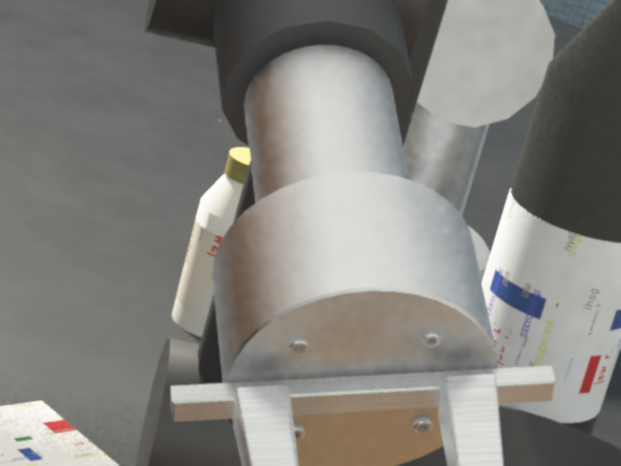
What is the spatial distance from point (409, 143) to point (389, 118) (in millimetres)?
919

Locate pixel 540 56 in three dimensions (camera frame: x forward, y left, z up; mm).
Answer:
(1579, -148, 113)

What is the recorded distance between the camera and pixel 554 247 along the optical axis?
54.47 inches

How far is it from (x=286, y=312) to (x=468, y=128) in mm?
1005

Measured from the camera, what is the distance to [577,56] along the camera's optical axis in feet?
4.490

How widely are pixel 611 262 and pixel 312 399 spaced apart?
2.542 ft

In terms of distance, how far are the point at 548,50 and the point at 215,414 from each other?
978mm

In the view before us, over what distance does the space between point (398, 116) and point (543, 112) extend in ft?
2.183

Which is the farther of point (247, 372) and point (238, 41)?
point (238, 41)

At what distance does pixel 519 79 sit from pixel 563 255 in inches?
8.99

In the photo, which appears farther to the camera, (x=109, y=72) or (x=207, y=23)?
(x=109, y=72)

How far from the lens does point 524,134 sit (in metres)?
2.051

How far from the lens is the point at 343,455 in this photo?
65.7 cm

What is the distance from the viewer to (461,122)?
1586 mm

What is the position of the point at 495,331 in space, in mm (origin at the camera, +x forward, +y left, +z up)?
(1416, -106, -57)

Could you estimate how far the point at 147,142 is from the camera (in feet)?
5.916

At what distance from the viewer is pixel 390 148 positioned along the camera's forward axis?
26.76 inches

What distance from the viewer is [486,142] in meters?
2.006

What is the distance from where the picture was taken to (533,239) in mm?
1390

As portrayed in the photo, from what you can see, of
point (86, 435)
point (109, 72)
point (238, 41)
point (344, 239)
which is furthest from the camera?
point (109, 72)

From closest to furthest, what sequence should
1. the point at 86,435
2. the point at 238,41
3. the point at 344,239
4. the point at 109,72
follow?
the point at 344,239
the point at 238,41
the point at 86,435
the point at 109,72

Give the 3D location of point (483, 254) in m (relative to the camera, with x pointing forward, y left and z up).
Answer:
(1.660, -0.117, -0.015)
